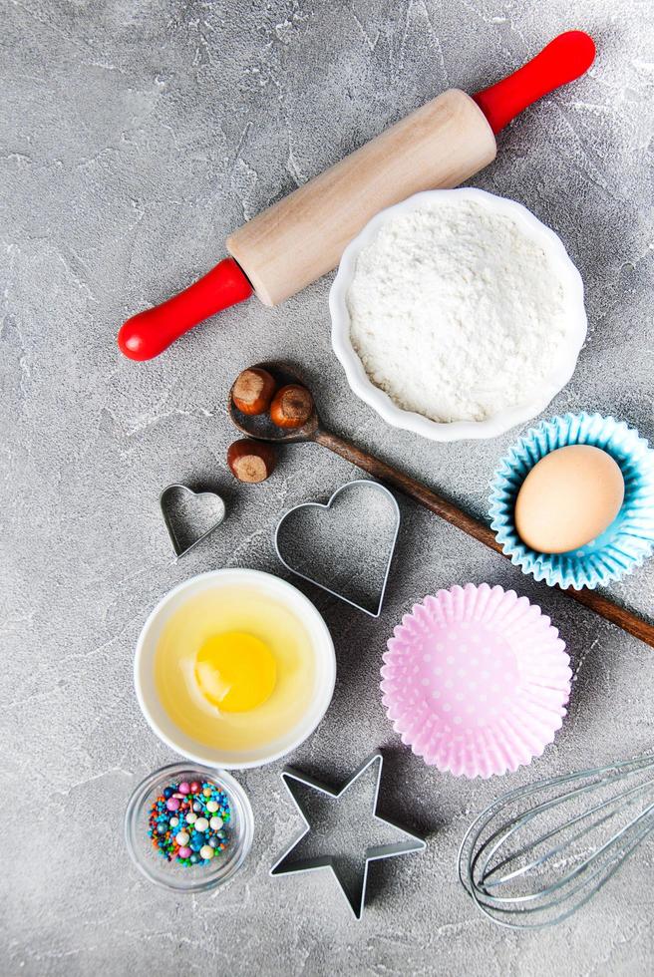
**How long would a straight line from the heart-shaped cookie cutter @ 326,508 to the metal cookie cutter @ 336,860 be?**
I get 157 mm.

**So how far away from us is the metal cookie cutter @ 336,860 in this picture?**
484 mm.

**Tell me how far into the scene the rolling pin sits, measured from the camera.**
About 438 mm.

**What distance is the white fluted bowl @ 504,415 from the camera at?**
428 mm, roughly.

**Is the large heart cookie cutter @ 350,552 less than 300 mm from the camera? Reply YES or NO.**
NO

